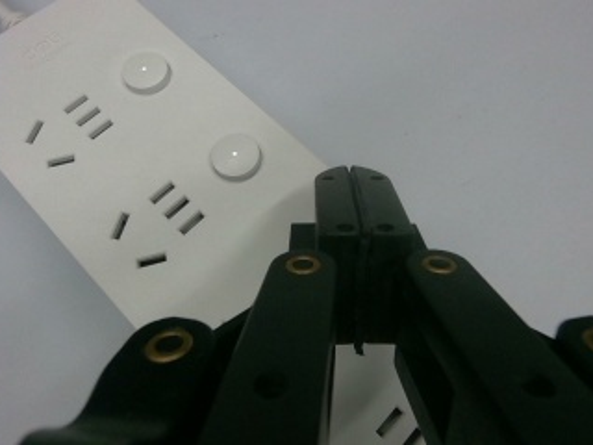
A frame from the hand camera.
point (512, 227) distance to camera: 0.140 metres
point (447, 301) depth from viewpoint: 0.064 metres
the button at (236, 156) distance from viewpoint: 0.117 metres
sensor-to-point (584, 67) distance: 0.162 metres
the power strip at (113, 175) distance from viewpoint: 0.119 metres
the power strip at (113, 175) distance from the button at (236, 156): 0.036 metres
